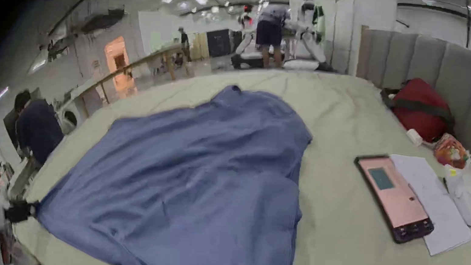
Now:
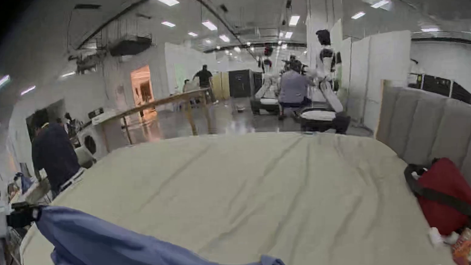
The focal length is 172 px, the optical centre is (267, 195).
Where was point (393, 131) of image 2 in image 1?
[371, 67]
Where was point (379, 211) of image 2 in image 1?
[355, 112]
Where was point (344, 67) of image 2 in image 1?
[328, 22]
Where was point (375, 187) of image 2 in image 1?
[351, 100]
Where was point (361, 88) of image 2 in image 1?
[345, 41]
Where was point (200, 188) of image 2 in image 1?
[185, 107]
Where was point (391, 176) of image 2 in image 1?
[368, 96]
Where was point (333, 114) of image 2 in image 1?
[316, 63]
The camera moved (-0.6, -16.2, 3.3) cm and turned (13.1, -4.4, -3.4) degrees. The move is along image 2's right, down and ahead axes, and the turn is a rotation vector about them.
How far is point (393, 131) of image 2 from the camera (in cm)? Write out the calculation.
In image 1: (371, 67)
Lens distortion: too large to triangulate
Depth ≈ 67.5 cm
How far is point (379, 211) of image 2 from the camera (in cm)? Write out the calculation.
In image 1: (355, 112)
Lens distortion: too large to triangulate
Depth ≈ 39.1 cm
